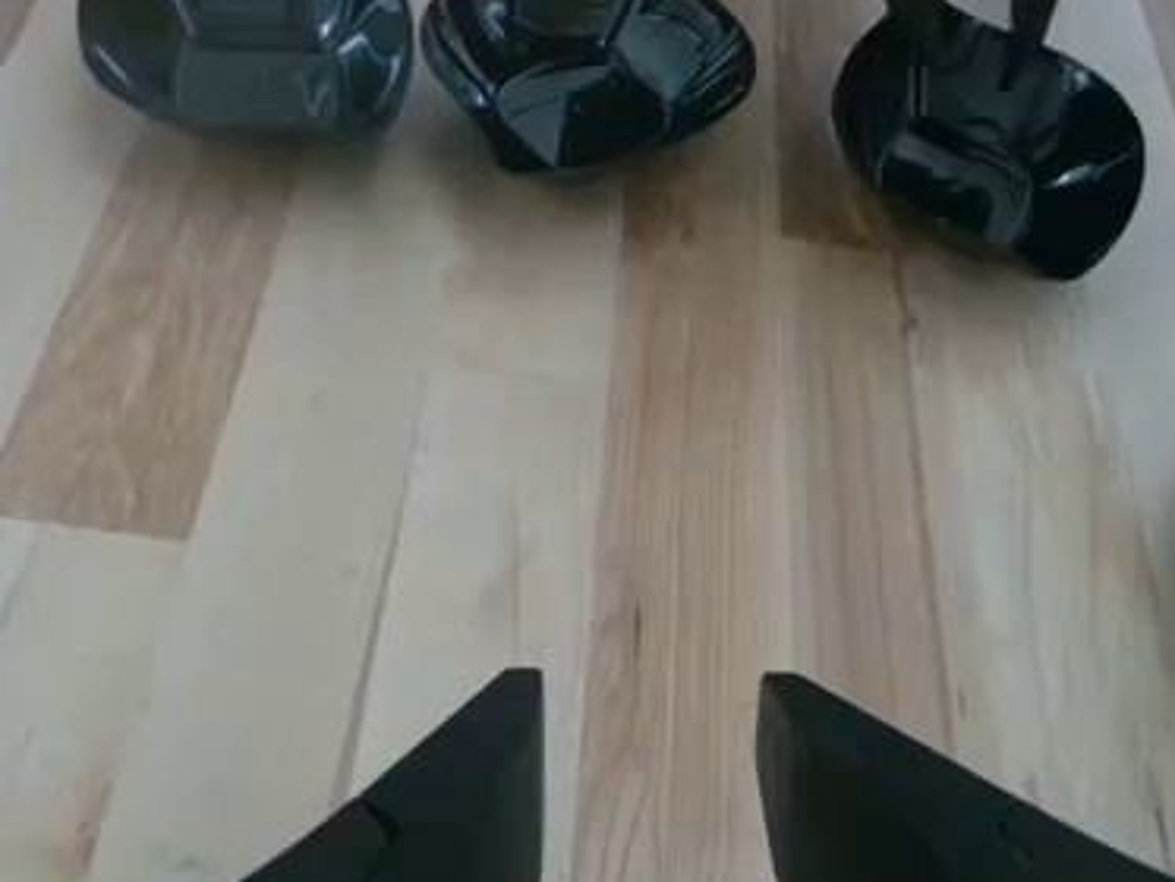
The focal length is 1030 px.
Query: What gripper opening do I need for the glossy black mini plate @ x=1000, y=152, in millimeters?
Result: about 55 millimeters
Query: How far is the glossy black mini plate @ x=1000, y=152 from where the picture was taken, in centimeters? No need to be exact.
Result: about 28 centimeters
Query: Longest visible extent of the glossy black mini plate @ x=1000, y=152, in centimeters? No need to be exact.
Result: about 9 centimeters
